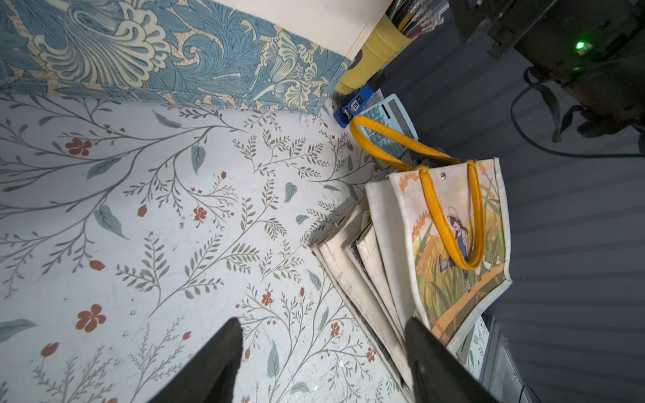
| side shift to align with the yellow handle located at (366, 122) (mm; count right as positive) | 76 |
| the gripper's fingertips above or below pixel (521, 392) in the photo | above |
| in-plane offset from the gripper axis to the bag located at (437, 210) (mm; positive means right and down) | (171, 76) |
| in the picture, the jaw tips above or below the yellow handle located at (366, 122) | below |
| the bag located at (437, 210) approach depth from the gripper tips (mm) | 231 |
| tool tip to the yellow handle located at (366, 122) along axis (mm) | 343 |
